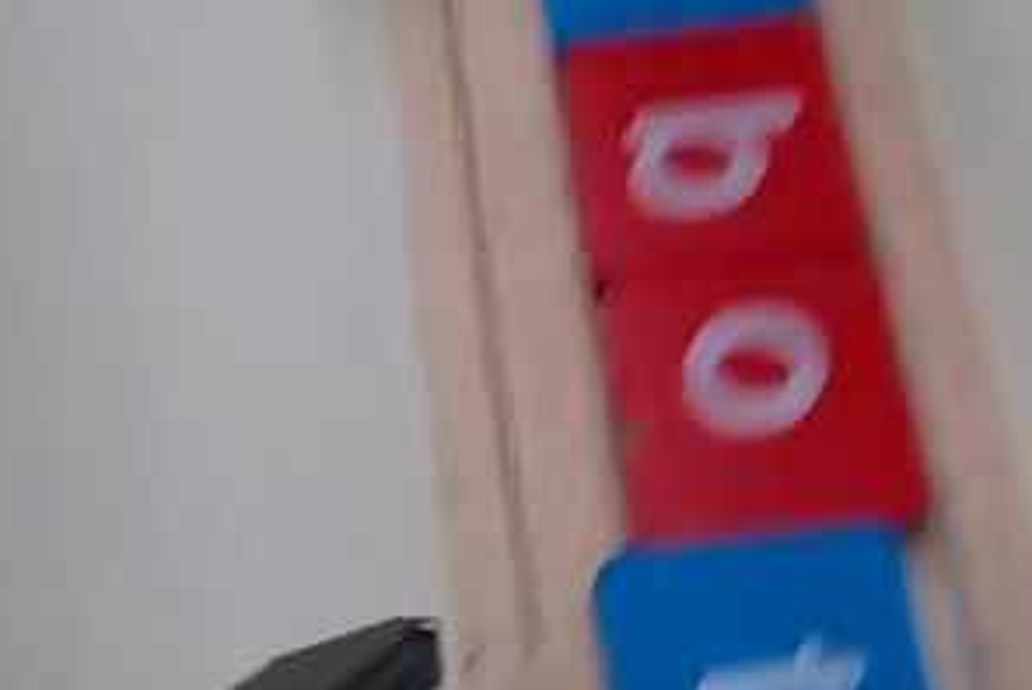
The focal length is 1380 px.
Question: What's the minimum gripper opening that fits around the red tile near (708, 138) (cm)? Reply in plain English.
Answer: Around 3.0 centimetres across.

Question: Give me the range from the camera to the blue tile near (764, 663). Report lengths in cm. Reply in plain English.
Answer: About 13.5 centimetres.

Question: What's the 3D distance the red tile near (708, 138) to the blue tile near (764, 663) (cm)? Reply in plain English.
Answer: Roughly 6.0 centimetres in a straight line.

